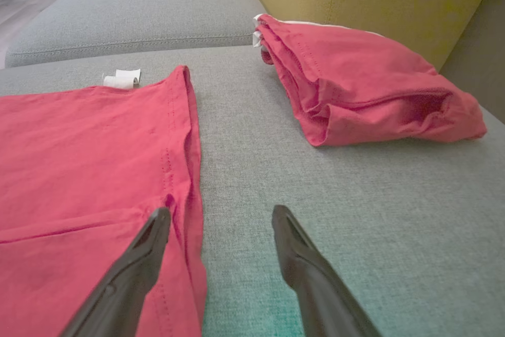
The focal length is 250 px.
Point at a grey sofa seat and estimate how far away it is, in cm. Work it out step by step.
Pixel: (115, 21)
Endpoints: (23, 29), (262, 7)
Span in the image = √((262 − 23)² + (29 − 7)²) = 240 px
Actual span ≈ 48.3 cm
Distance = focal length × actual span ÷ span in the image = 250 × 48.3 ÷ 240 = 50.3 cm
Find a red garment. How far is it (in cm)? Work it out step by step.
Pixel: (371, 95)
Endpoints: (279, 78), (480, 111)
Span in the image = √((480 − 279)² + (111 − 78)²) = 204 px
Actual span ≈ 14.1 cm
Distance = focal length × actual span ÷ span in the image = 250 × 14.1 ÷ 204 = 17.3 cm
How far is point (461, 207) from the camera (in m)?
0.151
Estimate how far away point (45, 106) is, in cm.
20.6
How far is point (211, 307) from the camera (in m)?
0.117
